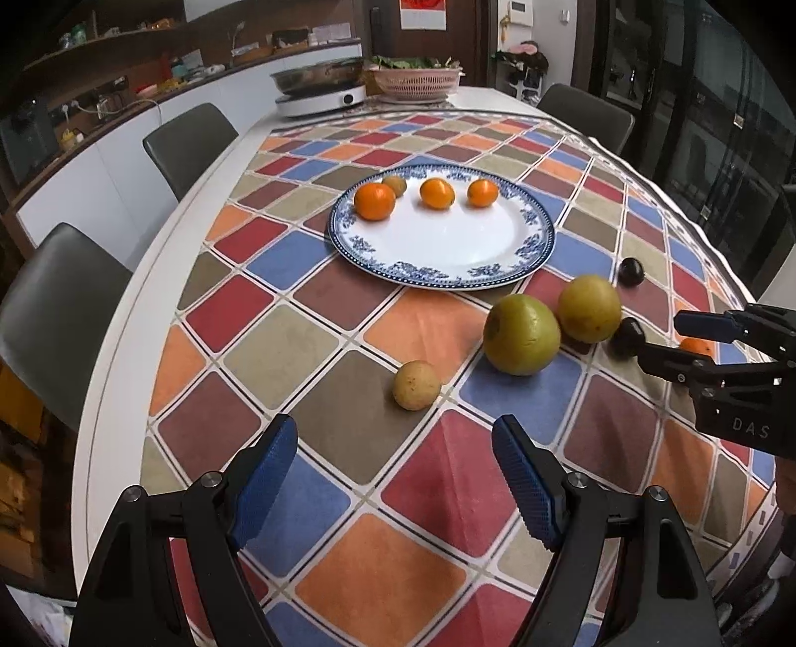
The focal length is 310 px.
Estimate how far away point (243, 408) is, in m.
0.181
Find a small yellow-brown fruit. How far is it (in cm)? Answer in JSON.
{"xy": [417, 384], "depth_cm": 16.3}
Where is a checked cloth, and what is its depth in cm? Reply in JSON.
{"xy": [438, 478], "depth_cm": 15.3}
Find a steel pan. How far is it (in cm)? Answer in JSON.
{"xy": [321, 85], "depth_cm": 54.4}
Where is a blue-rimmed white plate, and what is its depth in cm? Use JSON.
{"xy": [448, 249], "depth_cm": 25.2}
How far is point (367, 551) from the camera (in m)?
0.131
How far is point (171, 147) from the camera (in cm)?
51.6
